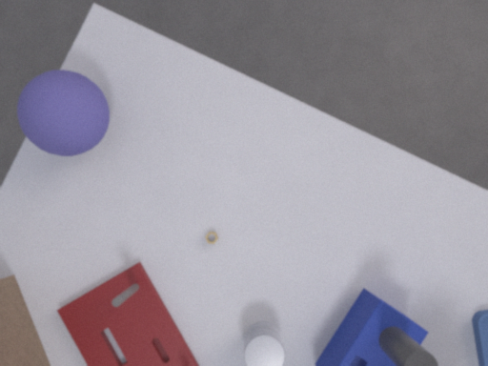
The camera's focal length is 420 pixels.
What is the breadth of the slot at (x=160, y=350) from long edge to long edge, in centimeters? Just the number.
0.7
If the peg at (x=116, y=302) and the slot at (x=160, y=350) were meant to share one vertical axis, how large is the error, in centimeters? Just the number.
5.6
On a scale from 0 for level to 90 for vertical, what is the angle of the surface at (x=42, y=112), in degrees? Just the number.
11
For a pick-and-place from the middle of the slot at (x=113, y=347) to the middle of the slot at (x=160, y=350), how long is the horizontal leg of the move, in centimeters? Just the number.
3.9
